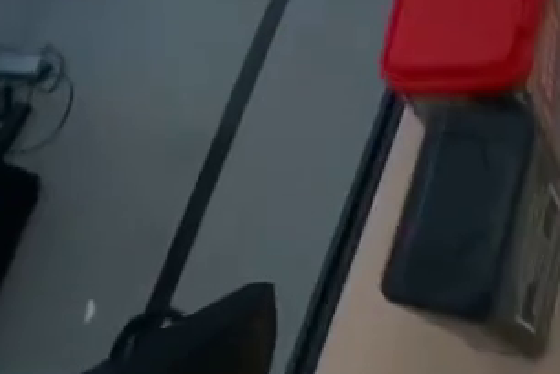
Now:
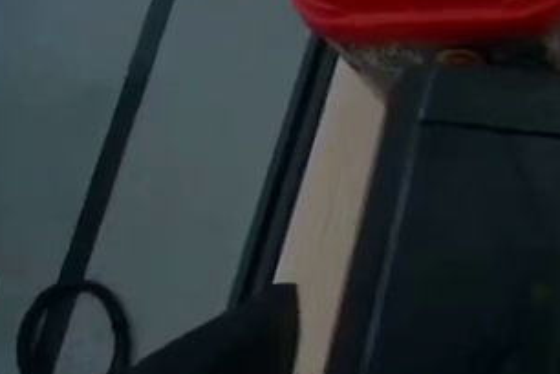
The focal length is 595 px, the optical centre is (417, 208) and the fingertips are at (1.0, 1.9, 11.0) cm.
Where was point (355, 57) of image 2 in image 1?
[415, 107]
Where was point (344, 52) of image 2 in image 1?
[409, 104]
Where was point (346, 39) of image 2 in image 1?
[411, 95]
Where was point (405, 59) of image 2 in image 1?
[439, 105]
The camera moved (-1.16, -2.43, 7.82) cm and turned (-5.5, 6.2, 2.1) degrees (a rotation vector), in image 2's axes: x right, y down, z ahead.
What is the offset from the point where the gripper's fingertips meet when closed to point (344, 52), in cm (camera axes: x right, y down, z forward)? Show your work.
Same point in image 1: (409, 104)
Lens distortion: small
Corrected for the turn = (409, 104) rotated by (5.5, -6.2, -2.1) degrees = (338, 44)
Disparity in y = 44 − 52 = -8 px, too small to triangulate
Depth ≈ 9.5 cm
Right of the camera = (x − centre x) × depth / focal length = (344 − 417) × 9.5 / 595 = -1.2 cm
Down from the camera = (y − centre y) × depth / focal length = (52 − 208) × 9.5 / 595 = -2.5 cm
From the fingertips = (right, down, depth) − fingertips = (-1.2, -2.5, 9.5) − (1.0, 1.9, 11.0) = (-2.2, -4.4, -1.5) cm
If I closed now, would that point be between the fingertips? no
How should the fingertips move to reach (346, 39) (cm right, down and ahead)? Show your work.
Same point in image 1: (411, 95)
Lens distortion: small
Corrected for the turn = (411, 95) rotated by (5.5, -6.2, -2.1) degrees = (340, 35)
Disparity in x = 340 − 346 = -6 px, too small to triangulate
Depth ≈ 9.1 cm
Right of the camera = (x − centre x) × depth / focal length = (346 − 417) × 9.1 / 595 = -1.1 cm
Down from the camera = (y − centre y) × depth / focal length = (39 − 208) × 9.1 / 595 = -2.6 cm
From the fingertips = (right, down, depth) − fingertips = (-1.1, -2.6, 9.1) − (1.0, 1.9, 11.0) = (-2.1, -4.5, -1.9) cm
If I closed now, would that point be between the fingertips? no
